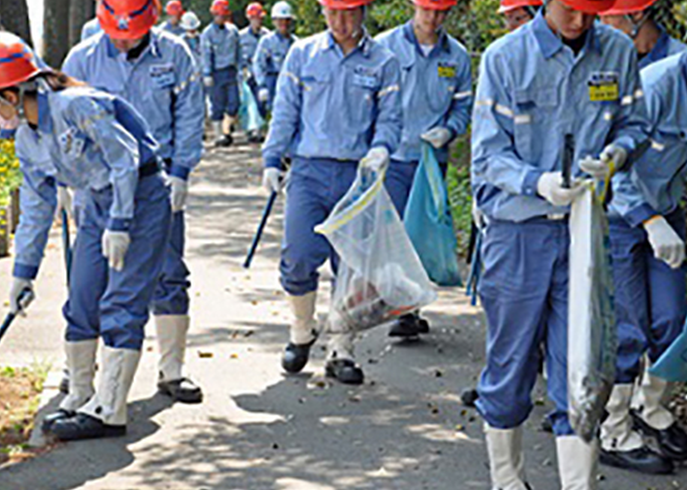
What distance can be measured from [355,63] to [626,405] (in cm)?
269

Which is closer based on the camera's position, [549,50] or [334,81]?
[549,50]

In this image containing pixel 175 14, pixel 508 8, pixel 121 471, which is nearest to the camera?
pixel 121 471

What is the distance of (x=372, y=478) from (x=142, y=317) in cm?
146

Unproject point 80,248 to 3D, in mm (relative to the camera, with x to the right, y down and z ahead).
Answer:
(-1252, 18, 7799)

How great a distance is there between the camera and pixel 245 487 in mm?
6962

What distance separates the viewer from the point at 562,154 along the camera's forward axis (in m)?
5.84

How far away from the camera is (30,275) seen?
25.6ft

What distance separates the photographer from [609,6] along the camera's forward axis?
19.2ft

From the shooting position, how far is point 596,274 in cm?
565

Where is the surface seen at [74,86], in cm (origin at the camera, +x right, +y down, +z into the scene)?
(-121, -71, 734)

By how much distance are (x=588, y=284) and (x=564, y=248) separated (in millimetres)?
305

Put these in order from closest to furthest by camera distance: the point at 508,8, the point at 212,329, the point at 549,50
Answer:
1. the point at 549,50
2. the point at 508,8
3. the point at 212,329

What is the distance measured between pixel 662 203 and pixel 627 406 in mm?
953

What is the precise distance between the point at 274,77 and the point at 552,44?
16.9 meters

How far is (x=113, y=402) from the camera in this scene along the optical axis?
7.81 metres

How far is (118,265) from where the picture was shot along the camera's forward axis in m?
7.43

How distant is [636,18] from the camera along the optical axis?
25.2 feet

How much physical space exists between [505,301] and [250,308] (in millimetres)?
5667

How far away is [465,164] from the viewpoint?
18.2 metres

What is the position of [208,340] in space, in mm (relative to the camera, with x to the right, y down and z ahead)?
(-854, 603, 10321)

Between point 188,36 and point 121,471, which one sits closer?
point 121,471

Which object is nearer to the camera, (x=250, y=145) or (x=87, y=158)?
(x=87, y=158)
